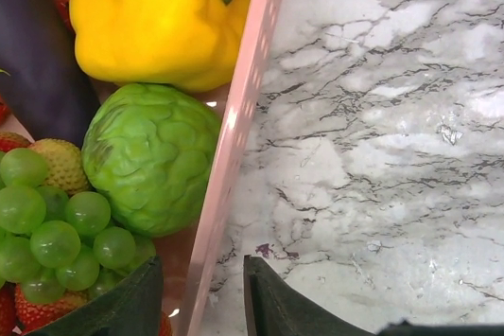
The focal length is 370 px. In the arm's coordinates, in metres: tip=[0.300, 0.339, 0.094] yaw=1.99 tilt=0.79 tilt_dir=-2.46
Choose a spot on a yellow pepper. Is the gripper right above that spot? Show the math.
Yellow pepper: pixel (161, 31)
Where the gripper would land: (204, 266)
Gap right in the image ~ -0.017 m
Gap up in the image ~ 0.093 m
Image right, in the arm's axes = (cos(yaw), sin(yaw)) = (cos(1.99), sin(1.99)) = (-0.407, 0.913)
Image up, in the arm's axes = (-sin(yaw), cos(yaw)) = (-0.913, -0.407)
Move = gap right * image right + gap up * image up = -0.017 * (-0.407, 0.913) + 0.093 * (-0.913, -0.407) = (-0.078, -0.053) m
Goal = tip + move = (0.300, 0.339) + (-0.078, -0.053) = (0.222, 0.286) m
Length of the move = sqrt((-0.078)**2 + (-0.053)**2) = 0.094 m
Lined up (within 0.02 m)? 0.094 >= 0.02, so no
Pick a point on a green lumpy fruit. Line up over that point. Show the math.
Green lumpy fruit: pixel (150, 154)
Where the gripper would land: (204, 266)
Gap right in the image ~ -0.022 m
Gap up in the image ~ 0.046 m
Image right, in the arm's axes = (cos(yaw), sin(yaw)) = (cos(1.99), sin(1.99)) = (-0.407, 0.913)
Image up, in the arm's axes = (-sin(yaw), cos(yaw)) = (-0.913, -0.407)
Move = gap right * image right + gap up * image up = -0.022 * (-0.407, 0.913) + 0.046 * (-0.913, -0.407) = (-0.033, -0.039) m
Goal = tip + move = (0.300, 0.339) + (-0.033, -0.039) = (0.267, 0.300) m
Length of the move = sqrt((-0.033)**2 + (-0.039)**2) = 0.051 m
Lined up before the move (within 0.02 m)? 0.051 >= 0.02, so no
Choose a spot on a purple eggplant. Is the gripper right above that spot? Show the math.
Purple eggplant: pixel (9, 54)
Where the gripper would land: (204, 266)
Gap right in the image ~ -0.096 m
Gap up in the image ~ 0.094 m
Image right, in the arm's axes = (cos(yaw), sin(yaw)) = (cos(1.99), sin(1.99)) = (-0.407, 0.913)
Image up, in the arm's axes = (-sin(yaw), cos(yaw)) = (-0.913, -0.407)
Move = gap right * image right + gap up * image up = -0.096 * (-0.407, 0.913) + 0.094 * (-0.913, -0.407) = (-0.047, -0.126) m
Goal = tip + move = (0.300, 0.339) + (-0.047, -0.126) = (0.253, 0.213) m
Length of the move = sqrt((-0.047)**2 + (-0.126)**2) = 0.134 m
Lined up (within 0.02 m)? 0.134 >= 0.02, so no
